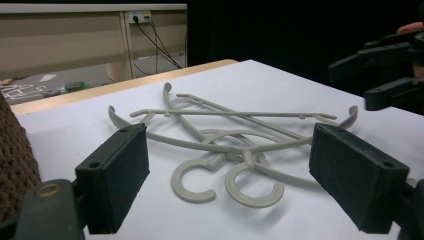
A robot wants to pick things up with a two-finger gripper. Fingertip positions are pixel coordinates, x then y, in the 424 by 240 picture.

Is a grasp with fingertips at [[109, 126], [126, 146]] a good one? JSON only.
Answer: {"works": false, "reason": "finger_hits_object"}

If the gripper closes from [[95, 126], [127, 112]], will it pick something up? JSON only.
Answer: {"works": true}

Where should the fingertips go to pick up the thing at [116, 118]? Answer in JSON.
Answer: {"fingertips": [[105, 127], [124, 122]]}

